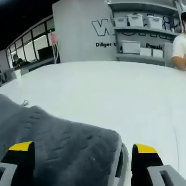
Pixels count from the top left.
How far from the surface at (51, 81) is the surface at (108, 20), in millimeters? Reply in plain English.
The distance separating the surface at (108, 20) and the surface at (51, 81) is roughly 2403 millimeters.

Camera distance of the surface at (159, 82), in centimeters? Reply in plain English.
The range from the camera to the surface at (159, 82) is 39.4 centimeters.

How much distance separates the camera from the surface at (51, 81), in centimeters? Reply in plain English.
In camera coordinates, the surface at (51, 81) has a depth of 52.1 centimeters.

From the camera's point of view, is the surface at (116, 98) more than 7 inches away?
yes

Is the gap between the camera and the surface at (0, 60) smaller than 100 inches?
no

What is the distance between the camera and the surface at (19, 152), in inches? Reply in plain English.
Seen from the camera, the surface at (19, 152) lies at a depth of 2.4 inches.

